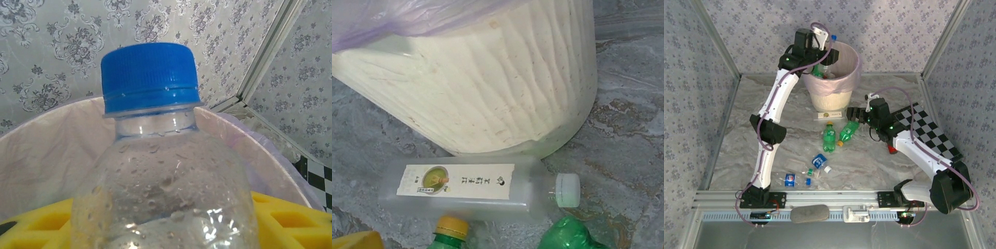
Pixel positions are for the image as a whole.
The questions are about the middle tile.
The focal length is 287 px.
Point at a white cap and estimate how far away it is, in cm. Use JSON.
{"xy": [567, 189], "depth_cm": 24.7}
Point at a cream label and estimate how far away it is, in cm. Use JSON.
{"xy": [456, 179], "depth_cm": 27.1}
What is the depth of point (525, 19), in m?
0.170
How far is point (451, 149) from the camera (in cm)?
29.0
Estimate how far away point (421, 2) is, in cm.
12.5
